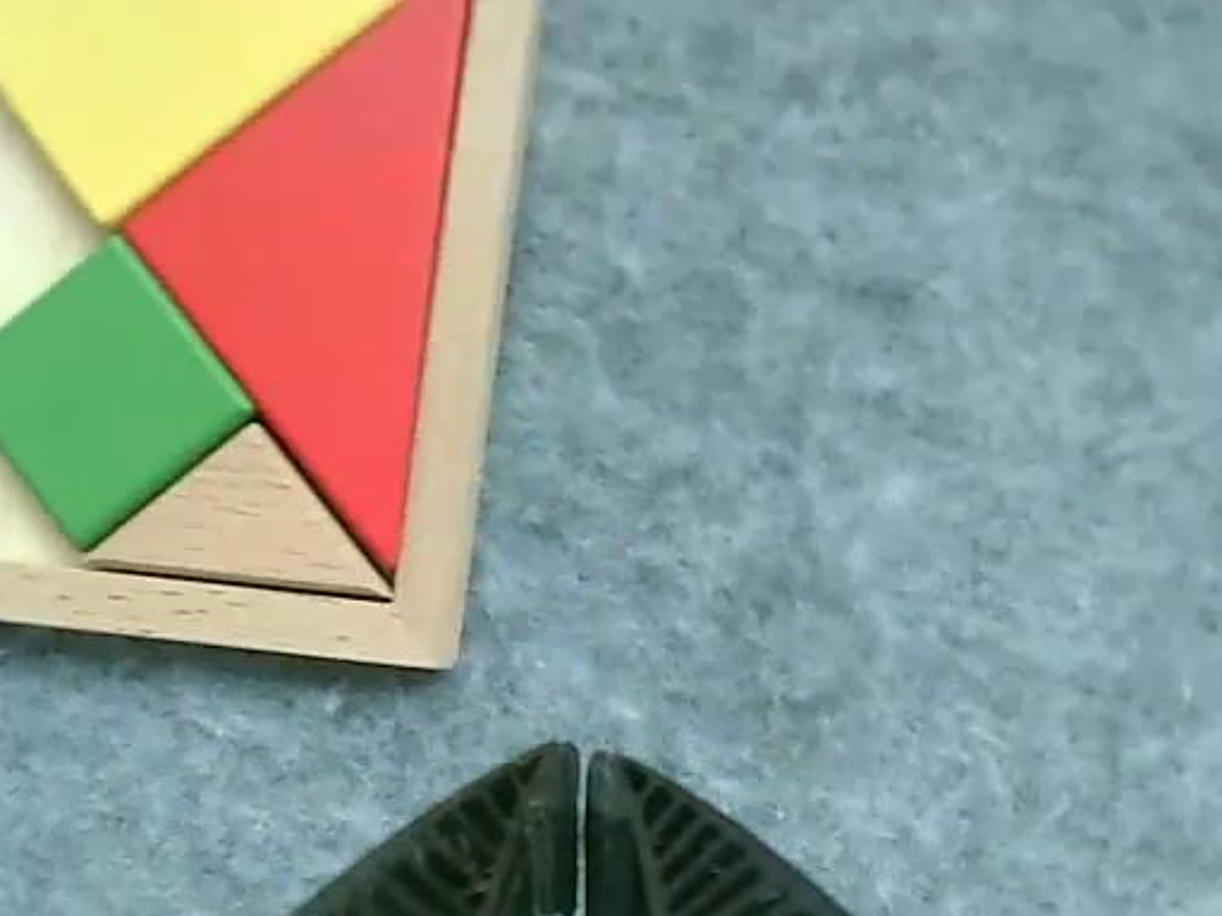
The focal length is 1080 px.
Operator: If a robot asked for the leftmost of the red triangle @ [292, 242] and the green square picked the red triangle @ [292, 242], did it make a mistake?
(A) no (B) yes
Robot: (B)
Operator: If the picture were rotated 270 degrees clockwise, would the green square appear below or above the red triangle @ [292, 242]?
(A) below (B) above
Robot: (A)
